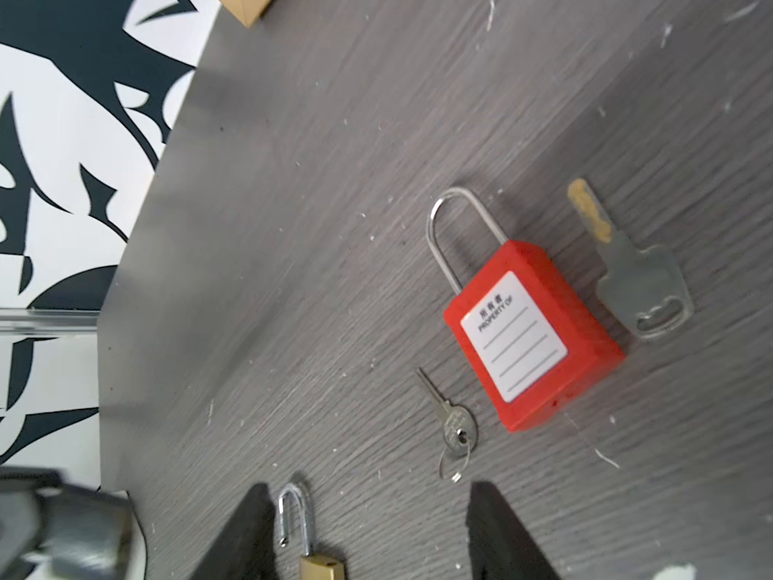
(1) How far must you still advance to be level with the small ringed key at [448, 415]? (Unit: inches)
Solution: 3 in
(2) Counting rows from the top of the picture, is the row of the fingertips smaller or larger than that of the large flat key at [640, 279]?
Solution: larger
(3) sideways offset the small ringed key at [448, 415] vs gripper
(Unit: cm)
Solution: right by 3 cm
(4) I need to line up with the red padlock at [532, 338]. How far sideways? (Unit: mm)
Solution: right by 51 mm
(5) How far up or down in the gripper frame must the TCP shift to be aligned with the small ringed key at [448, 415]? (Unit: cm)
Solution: down by 5 cm
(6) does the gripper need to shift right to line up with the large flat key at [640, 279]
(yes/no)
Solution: yes
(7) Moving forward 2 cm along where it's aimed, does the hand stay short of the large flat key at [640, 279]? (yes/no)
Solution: yes
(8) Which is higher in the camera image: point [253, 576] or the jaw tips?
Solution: the jaw tips
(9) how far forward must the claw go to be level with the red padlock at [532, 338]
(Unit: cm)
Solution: 5 cm
